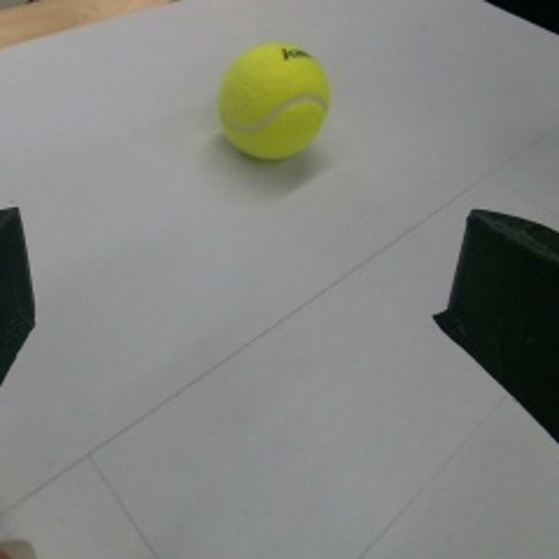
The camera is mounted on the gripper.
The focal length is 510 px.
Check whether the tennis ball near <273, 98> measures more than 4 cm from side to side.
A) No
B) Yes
B
